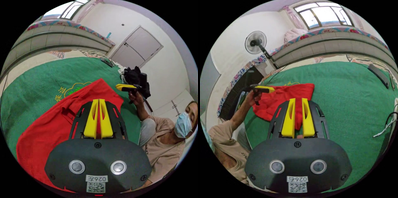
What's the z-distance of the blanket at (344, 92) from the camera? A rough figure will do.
20 centimetres

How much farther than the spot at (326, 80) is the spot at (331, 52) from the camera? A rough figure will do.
43 centimetres

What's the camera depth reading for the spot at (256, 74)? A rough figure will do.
112 centimetres

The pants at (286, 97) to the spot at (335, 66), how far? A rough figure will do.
38 centimetres

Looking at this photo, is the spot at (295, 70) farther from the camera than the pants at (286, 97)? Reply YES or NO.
YES

